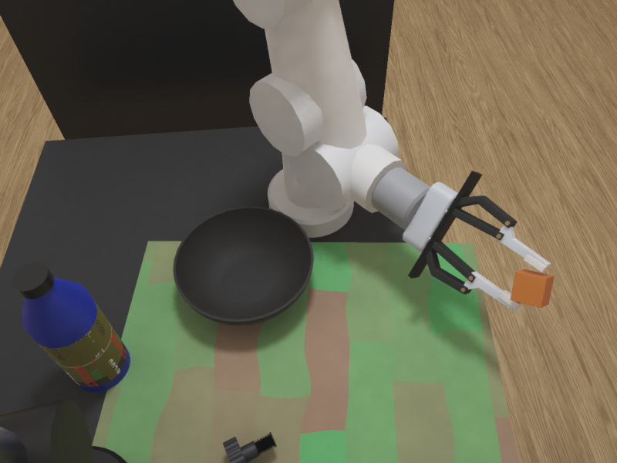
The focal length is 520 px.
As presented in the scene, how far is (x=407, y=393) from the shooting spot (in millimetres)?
561

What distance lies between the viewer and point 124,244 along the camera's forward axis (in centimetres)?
69.8

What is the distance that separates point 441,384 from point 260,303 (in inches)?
8.99

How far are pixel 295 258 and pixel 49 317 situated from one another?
0.291m

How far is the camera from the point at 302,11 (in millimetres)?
477

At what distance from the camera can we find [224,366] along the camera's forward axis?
58.6 centimetres

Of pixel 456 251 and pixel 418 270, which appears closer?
pixel 418 270

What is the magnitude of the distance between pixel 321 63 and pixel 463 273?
255 mm

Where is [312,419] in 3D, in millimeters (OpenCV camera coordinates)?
(4, 198, 546)

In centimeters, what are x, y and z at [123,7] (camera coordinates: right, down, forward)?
(-26.9, -32.5, 75.1)

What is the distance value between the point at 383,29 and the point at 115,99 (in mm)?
458

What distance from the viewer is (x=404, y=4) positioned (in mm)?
2333

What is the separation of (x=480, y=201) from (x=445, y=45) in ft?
5.939

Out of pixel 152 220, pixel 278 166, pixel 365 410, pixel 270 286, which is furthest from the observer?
pixel 278 166

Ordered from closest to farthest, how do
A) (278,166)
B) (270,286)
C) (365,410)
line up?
(365,410) < (270,286) < (278,166)

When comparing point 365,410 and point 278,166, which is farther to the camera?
point 278,166

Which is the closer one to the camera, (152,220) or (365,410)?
(365,410)

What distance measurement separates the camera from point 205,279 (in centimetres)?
64.7

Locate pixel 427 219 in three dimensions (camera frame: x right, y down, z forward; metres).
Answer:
(0.126, -0.013, 0.546)

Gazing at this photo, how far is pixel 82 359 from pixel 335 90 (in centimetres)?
37.0

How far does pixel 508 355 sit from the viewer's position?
4.204 feet

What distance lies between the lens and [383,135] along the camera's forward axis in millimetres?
602

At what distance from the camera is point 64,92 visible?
0.856 metres
